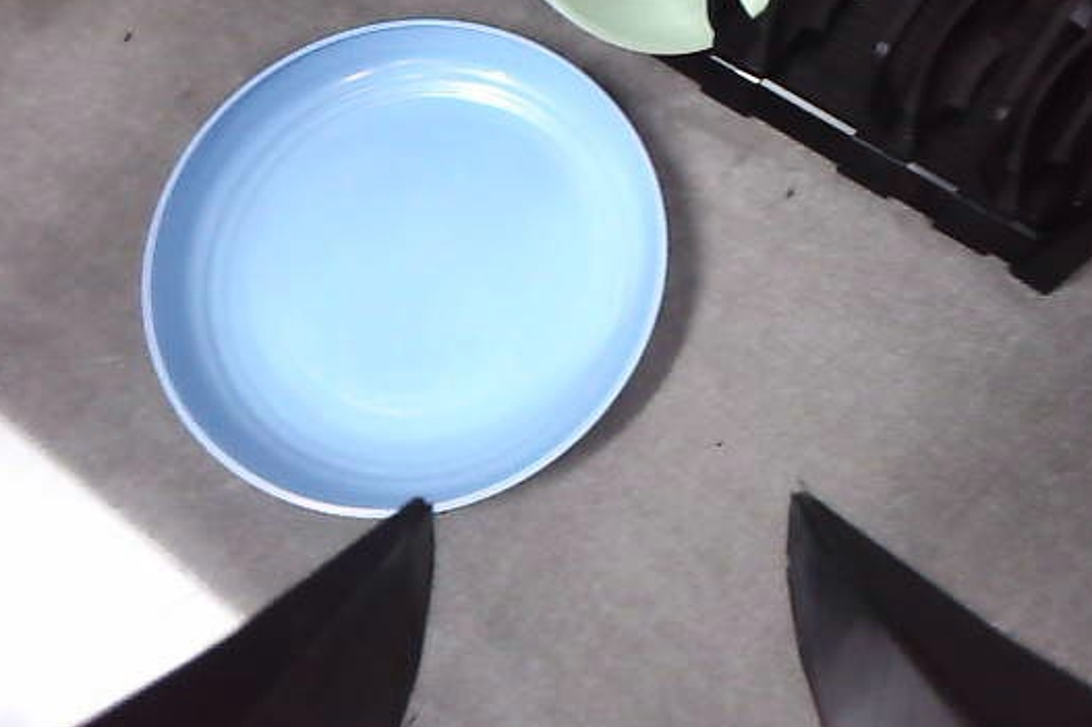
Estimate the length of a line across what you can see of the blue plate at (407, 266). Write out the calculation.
Physical span ≈ 19.7 cm
Opposite edges: (144, 268), (664, 268)
Span in the image = 664 − 144 = 520 px
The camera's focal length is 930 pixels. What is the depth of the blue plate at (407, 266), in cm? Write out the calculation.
Distance from the camera = focal length × physical span ÷ span in the image = 930 × 19.7 ÷ 520 = 35.2 cm
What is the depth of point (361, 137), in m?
0.391
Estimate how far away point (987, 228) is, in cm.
35.4
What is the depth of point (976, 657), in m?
0.080
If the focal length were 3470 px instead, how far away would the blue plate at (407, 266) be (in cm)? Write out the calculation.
Distance from the camera = focal length × physical span ÷ span in the image = 3470 × 19.7 ÷ 520 = 131.5 cm
